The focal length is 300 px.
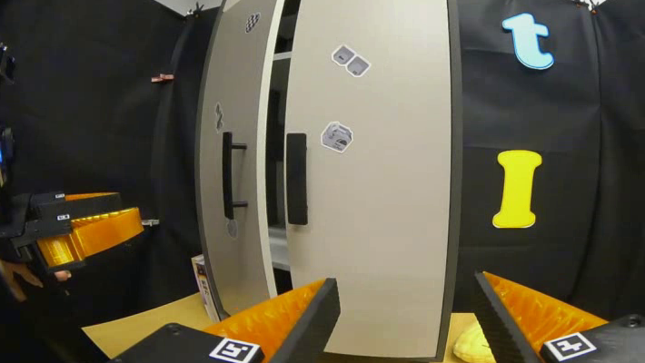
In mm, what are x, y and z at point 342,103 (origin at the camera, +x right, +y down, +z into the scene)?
(27, -129, 407)

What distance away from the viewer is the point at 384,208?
1.313ft

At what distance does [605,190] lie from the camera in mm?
654

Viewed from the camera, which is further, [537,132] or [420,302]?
[537,132]

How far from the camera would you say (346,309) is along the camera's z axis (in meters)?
0.441

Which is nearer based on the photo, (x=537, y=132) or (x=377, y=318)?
(x=377, y=318)

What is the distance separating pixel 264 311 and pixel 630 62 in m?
1.245

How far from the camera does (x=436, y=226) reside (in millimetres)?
378

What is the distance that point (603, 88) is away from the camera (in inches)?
25.21

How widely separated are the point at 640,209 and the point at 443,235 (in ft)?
2.660

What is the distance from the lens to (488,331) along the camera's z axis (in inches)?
3.89

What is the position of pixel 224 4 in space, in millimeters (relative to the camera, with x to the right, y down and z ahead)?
(-286, -479, 576)

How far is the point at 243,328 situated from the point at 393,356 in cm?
45.8

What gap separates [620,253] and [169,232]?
1754 mm

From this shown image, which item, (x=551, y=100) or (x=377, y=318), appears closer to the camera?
(x=377, y=318)

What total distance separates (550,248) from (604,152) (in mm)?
456

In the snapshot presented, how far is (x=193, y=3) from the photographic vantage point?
1.279 metres

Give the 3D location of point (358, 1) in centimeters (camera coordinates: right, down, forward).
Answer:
(3.9, -33.0, 38.6)

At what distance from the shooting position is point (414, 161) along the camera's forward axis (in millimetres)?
380

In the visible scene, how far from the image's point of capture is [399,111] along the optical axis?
0.380 metres

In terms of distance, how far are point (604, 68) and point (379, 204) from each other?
3.636 ft
